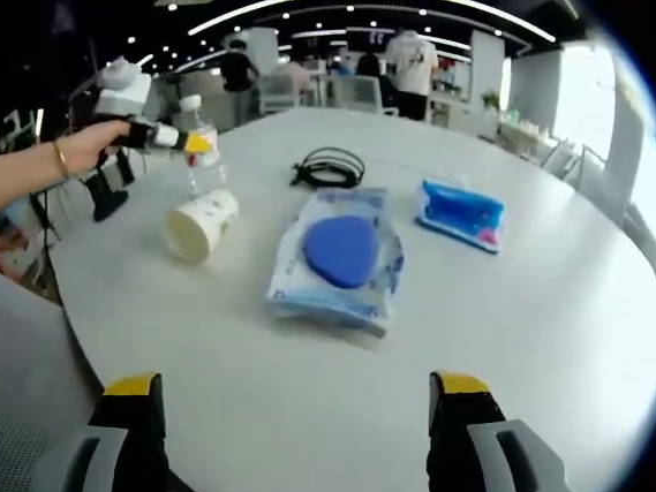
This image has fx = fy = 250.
The vertical direction in the picture that takes the blue lid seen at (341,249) to the bottle is up.
direction to move the blue lid to reach the bottle, left or right: left
With the blue lid as the reference, the white paper cup lies to the left in the picture.
In terms of distance from the viewer, the bottle is, compared with the white paper cup, farther.
